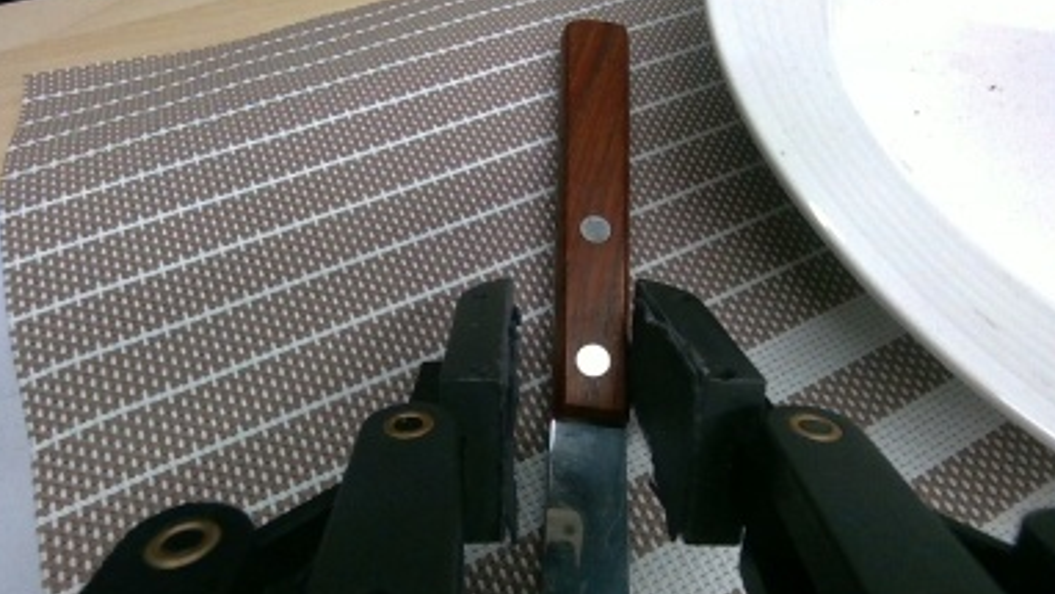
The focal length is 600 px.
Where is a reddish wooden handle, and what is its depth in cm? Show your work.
Position in the image: (592, 305)
Edge pixels: (559, 223), (625, 223)
Size in the image = 625 - 559 = 66 px
Physical size ≈ 1.1 cm
Depth = focal length · physical size / size in the image = 600 · 1.1 / 66 = 10.0 cm
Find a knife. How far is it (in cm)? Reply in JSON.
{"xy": [584, 548], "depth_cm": 8.2}
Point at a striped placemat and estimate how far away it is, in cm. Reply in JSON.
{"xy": [272, 186], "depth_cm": 12.8}
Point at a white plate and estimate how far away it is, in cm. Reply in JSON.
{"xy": [918, 67], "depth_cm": 14.4}
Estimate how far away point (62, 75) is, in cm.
15.7
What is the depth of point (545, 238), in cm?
12.5
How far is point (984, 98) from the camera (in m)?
0.141
